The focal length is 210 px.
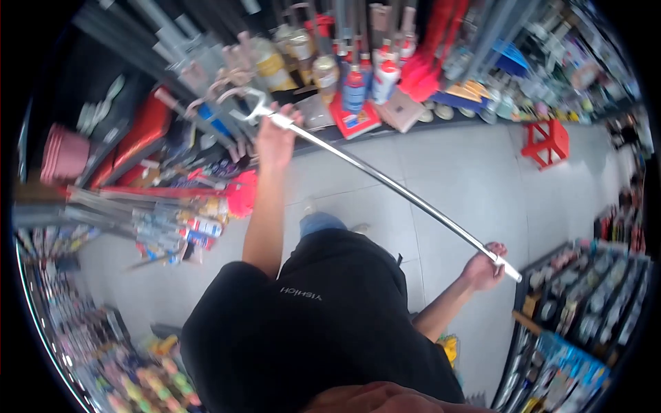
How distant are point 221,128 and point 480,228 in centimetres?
178.4

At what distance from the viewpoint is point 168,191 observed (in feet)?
4.627

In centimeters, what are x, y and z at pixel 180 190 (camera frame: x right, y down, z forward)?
(-133.8, -14.5, 145.8)

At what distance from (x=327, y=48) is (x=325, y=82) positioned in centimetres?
18.0

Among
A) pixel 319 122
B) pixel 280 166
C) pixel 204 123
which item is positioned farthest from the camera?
pixel 319 122

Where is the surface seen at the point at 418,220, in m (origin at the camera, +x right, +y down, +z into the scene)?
(0.586, 0.093, 1.447)

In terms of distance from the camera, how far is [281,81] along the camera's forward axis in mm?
862

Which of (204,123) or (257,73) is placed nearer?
(257,73)

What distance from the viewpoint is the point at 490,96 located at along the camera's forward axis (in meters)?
1.021

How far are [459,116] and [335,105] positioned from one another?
1.053m

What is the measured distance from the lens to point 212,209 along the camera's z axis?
5.109ft

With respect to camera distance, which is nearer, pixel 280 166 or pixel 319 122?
pixel 280 166

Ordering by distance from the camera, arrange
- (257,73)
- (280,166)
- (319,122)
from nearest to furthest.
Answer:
(280,166)
(257,73)
(319,122)

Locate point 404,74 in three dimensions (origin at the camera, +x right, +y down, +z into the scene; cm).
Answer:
(36.0, -71.1, 92.9)

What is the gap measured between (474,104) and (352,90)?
88.7cm

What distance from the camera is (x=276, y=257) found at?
43.9 centimetres

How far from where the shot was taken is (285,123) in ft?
1.355

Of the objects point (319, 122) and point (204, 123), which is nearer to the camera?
point (204, 123)

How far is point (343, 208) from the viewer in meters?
1.644

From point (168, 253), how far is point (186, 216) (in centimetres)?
52.6

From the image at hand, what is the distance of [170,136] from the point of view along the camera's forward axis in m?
0.935

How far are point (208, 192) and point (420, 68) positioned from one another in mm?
1708

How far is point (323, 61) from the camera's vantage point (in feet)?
2.429
